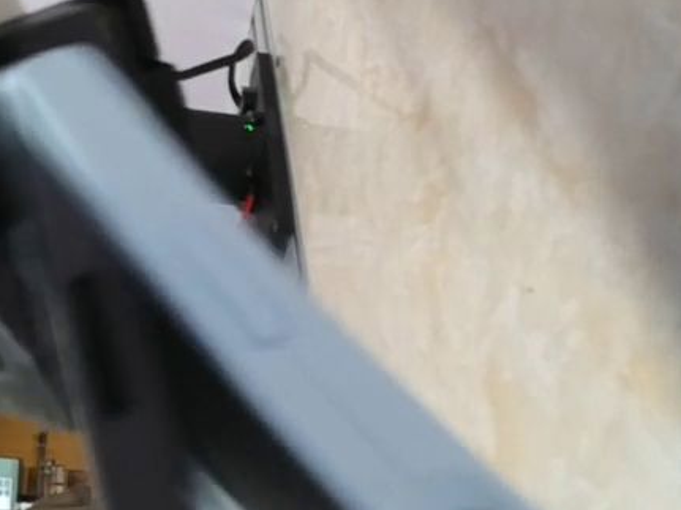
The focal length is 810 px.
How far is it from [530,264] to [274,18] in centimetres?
45.1

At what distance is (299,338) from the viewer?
6.9 cm

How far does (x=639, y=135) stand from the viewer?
15.8cm

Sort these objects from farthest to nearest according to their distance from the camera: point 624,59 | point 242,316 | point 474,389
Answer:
point 474,389, point 624,59, point 242,316

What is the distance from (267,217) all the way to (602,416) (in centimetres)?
35.2

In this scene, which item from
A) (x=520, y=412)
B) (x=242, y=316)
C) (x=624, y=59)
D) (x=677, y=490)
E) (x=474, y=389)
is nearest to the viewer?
(x=242, y=316)

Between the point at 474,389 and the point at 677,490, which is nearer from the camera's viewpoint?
the point at 677,490

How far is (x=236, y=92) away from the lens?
592 mm

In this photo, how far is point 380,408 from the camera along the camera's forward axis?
65 mm

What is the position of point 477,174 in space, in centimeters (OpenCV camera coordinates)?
(3.9, -2.3, 23.0)

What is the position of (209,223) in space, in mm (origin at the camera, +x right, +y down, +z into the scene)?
(-13, -3, 78)

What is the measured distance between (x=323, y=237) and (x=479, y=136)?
17.3 centimetres

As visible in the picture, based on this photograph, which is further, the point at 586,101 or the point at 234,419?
the point at 586,101

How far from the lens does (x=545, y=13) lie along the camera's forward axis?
7.81 inches

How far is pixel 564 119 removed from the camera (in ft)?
0.611

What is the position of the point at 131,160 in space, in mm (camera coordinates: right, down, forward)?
(-22, -10, 84)

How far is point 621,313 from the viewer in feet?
0.519

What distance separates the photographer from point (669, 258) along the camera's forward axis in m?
0.145

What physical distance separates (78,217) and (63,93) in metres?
0.016

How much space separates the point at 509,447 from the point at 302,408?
0.143 m

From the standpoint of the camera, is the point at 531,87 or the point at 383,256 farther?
the point at 383,256

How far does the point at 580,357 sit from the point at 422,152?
0.121 metres

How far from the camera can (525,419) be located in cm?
19.0
